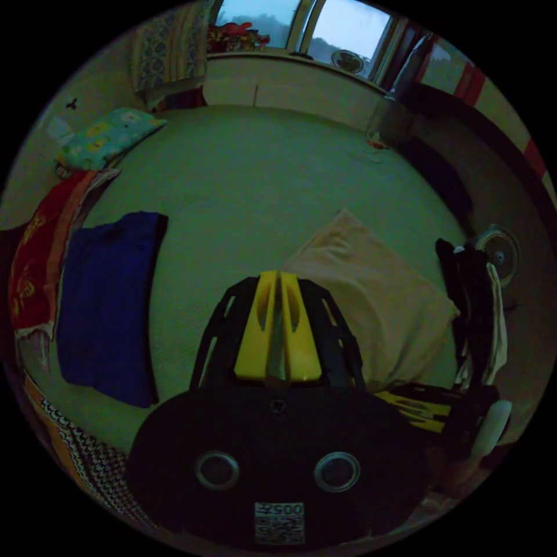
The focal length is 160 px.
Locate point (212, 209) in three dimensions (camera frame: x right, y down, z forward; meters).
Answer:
(-0.208, -0.227, 0.444)

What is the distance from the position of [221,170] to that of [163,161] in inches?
13.35

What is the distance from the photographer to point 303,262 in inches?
16.63

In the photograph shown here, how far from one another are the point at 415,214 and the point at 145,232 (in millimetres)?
1185

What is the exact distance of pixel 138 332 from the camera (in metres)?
0.27

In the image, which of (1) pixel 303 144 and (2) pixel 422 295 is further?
(1) pixel 303 144

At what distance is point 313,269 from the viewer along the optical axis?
417 mm

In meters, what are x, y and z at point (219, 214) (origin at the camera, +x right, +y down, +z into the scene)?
(-0.183, -0.203, 0.439)

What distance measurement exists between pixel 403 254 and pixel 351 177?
0.46 meters

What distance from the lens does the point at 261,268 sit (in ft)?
1.31

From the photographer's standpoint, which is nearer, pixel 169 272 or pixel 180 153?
pixel 169 272

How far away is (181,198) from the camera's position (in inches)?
17.41

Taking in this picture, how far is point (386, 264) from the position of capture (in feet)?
1.54

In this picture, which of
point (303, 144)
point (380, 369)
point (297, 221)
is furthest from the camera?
point (303, 144)

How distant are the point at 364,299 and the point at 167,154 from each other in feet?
3.45

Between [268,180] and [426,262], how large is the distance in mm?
737

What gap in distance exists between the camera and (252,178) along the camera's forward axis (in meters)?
0.53

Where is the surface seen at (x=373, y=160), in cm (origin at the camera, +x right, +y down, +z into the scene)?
(69.0, -91.1, 88.4)

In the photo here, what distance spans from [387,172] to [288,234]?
3.482 feet

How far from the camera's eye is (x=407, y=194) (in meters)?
0.77

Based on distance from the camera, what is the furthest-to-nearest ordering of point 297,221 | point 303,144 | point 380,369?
point 303,144, point 297,221, point 380,369

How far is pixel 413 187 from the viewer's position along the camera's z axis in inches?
34.17

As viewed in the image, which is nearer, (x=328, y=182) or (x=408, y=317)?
(x=408, y=317)
